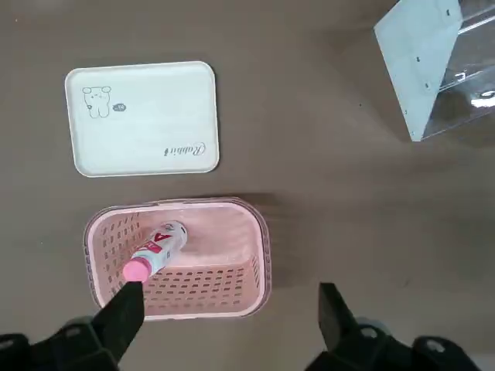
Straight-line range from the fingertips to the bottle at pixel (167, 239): 16.4 inches.
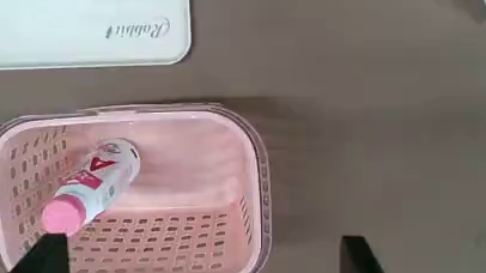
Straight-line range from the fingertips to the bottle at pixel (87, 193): 14.2 inches.
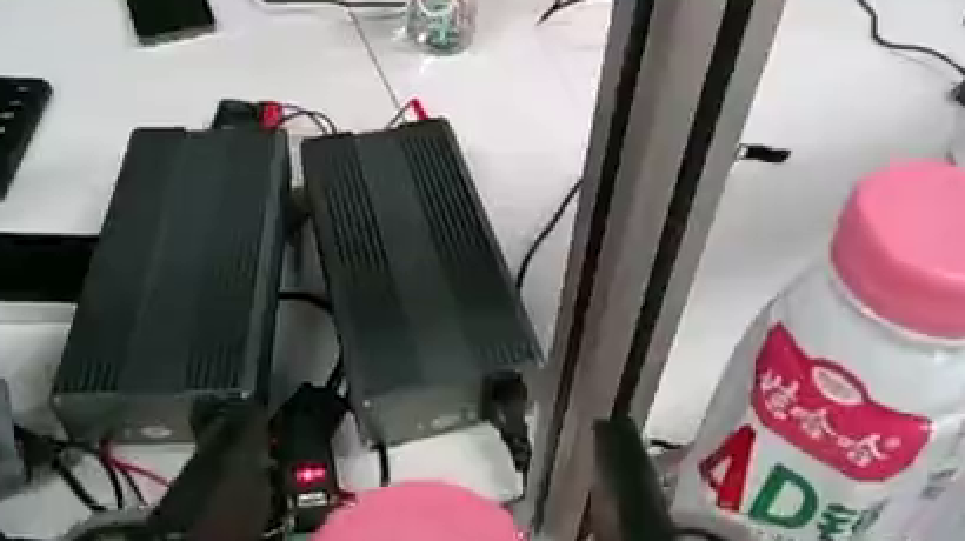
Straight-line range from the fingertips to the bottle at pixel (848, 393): 4.2 inches.
